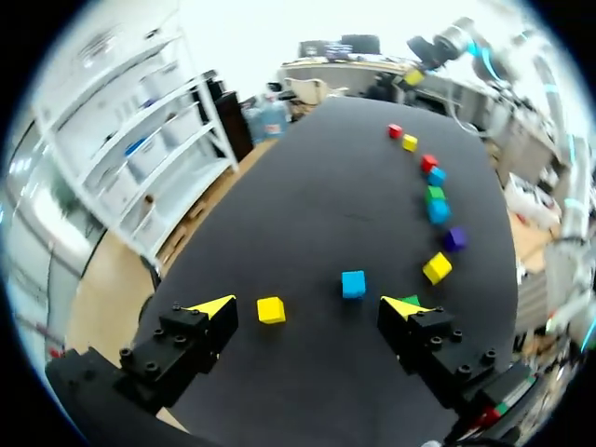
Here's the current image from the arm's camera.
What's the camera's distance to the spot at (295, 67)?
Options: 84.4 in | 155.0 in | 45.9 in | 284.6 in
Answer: 84.4 in
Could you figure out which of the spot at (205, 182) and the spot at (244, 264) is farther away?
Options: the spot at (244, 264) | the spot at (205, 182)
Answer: the spot at (205, 182)
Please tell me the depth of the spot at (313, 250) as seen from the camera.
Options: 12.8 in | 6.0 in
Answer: 12.8 in
